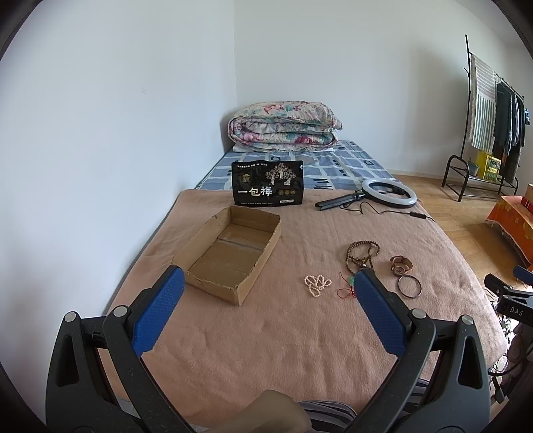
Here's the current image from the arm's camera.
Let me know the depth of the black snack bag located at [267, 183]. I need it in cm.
Measured from the camera, the black snack bag located at [267, 183] is 67.1 cm away.
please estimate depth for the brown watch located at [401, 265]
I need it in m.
From the lens, the brown watch located at [401, 265] is about 0.429 m away.
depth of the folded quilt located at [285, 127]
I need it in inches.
From the lens, the folded quilt located at [285, 127] is about 49.0 in away.
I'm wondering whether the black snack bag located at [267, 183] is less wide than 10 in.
yep
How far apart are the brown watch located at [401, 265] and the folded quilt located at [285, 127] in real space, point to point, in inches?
As the crow flies, the brown watch located at [401, 265] to the folded quilt located at [285, 127] is 42.6 in.
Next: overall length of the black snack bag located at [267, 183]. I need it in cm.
Judging from the image, the black snack bag located at [267, 183] is about 23.7 cm long.
